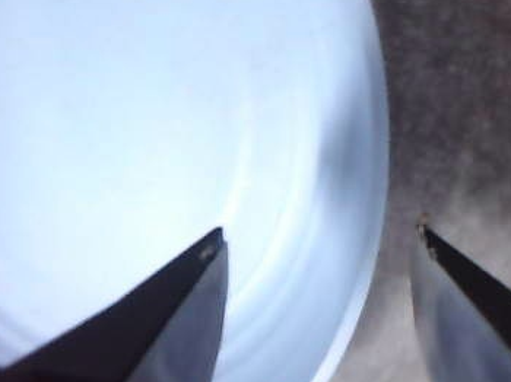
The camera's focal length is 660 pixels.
What is the projected distance from the fingertips to the plate @ <63, 61> along the approach direction? Round it.
about 6 cm
Lateral offset, tool tip to the plate @ <63, 61>? Round it.
left 7 cm
Based on the hand-eye camera, up or down to aim at the plate @ <63, 61>?
up
